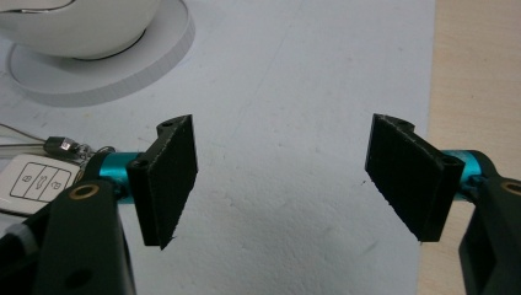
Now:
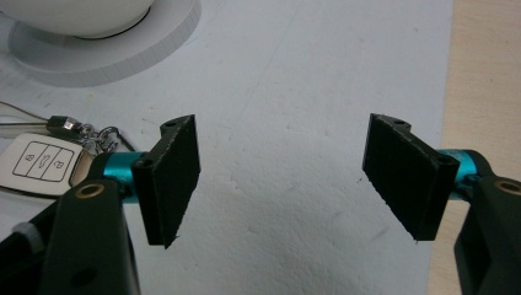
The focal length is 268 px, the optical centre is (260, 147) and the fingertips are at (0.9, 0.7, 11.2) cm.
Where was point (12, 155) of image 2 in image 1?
[9, 176]
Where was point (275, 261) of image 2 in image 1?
[270, 277]
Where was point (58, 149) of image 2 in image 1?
[55, 170]
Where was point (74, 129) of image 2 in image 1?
[71, 149]
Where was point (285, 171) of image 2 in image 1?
[278, 188]
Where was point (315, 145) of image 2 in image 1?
[306, 162]
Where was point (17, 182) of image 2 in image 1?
[14, 203]
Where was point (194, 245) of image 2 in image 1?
[191, 263]
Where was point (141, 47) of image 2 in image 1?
[137, 67]
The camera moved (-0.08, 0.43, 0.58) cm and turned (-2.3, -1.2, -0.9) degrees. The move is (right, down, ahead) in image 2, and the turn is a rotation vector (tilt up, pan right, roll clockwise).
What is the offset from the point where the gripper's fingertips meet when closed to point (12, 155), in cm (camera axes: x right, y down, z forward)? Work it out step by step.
In image 1: (9, 176)
Lens distortion: small
With the camera's turn undone = (9, 176) rotated by (2.3, 1.2, 0.9) degrees = (20, 161)
Parallax in x = 20 - 12 = 8 px, too small to triangulate
Depth ≈ 15.6 cm
Right of the camera = (x - centre x) * depth / focal length = (12 - 260) * 15.6 / 268 = -14.4 cm
Down from the camera = (y - centre y) * depth / focal length = (155 - 147) * 15.6 / 268 = 0.5 cm
From the fingertips = (right, down, depth) - fingertips = (-14.4, 0.5, 15.6) - (0.9, 0.7, 11.2) = (-15.3, -0.2, 4.4) cm
Between the fingers? no
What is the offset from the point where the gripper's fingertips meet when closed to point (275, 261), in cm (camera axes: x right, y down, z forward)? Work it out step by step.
In image 1: (270, 277)
Lens distortion: small
With the camera's turn undone = (270, 277) rotated by (2.3, 1.2, 0.9) degrees = (273, 264)
Parallax in y = 264 - 261 = 3 px, too small to triangulate
Depth ≈ 12.9 cm
Right of the camera = (x - centre x) * depth / focal length = (275 - 260) * 12.9 / 268 = 0.7 cm
Down from the camera = (y - centre y) * depth / focal length = (261 - 147) * 12.9 / 268 = 5.5 cm
From the fingertips = (right, down, depth) - fingertips = (0.7, 5.5, 12.9) - (0.9, 0.7, 11.2) = (-0.2, 4.8, 1.7) cm
Between the fingers? no
